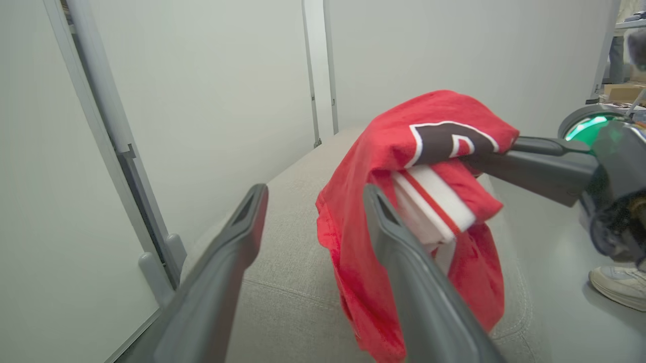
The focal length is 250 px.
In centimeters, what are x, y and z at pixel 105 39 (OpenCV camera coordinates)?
(-45.4, -28.2, 48.8)

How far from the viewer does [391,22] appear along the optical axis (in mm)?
1134

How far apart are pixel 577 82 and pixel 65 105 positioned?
158.0 cm

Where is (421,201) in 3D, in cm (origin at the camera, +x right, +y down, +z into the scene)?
(4.7, 1.3, 11.6)

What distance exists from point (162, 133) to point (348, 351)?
0.637 metres

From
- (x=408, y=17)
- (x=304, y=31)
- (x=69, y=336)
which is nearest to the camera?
(x=69, y=336)

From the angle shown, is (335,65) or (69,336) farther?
(335,65)

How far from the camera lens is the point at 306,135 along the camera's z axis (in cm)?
141.4

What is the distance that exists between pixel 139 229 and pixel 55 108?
30.6 centimetres

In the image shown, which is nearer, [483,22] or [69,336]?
[69,336]

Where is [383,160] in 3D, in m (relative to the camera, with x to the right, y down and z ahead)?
(0.029, -0.006, 0.116)

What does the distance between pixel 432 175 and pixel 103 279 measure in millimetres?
693

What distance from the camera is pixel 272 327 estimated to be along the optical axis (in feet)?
1.082

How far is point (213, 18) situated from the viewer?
29.23 inches

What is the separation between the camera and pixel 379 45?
3.941 feet

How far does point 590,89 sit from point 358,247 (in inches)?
52.22

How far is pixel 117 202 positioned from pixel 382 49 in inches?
47.84

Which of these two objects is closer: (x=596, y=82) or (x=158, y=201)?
(x=158, y=201)

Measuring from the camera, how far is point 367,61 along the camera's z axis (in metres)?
1.260

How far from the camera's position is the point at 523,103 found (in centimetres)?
102.9

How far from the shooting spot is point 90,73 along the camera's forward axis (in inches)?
18.77

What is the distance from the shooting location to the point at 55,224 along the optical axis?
0.430 m

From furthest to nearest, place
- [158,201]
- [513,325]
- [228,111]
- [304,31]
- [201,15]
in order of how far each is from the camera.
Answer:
[304,31]
[228,111]
[201,15]
[158,201]
[513,325]
